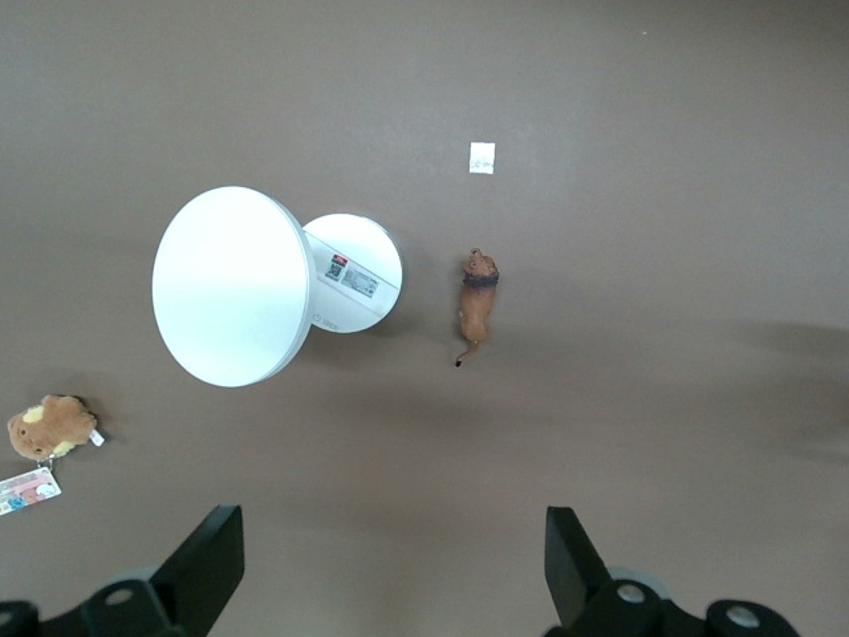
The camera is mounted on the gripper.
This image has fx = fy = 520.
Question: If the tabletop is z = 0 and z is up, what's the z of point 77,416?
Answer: 2.0 cm.

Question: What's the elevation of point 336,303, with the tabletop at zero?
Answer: 3.0 cm.

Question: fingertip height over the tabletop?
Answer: 38.6 cm.

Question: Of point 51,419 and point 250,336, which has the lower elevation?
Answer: Point 51,419.

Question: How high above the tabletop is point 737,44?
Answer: 0.0 cm.

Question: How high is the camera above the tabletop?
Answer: 53.5 cm.

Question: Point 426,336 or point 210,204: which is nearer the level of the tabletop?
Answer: Point 426,336.

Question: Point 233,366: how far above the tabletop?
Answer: 24.9 cm.

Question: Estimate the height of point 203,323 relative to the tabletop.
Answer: 24.0 cm.

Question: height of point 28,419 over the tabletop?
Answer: 4.0 cm.

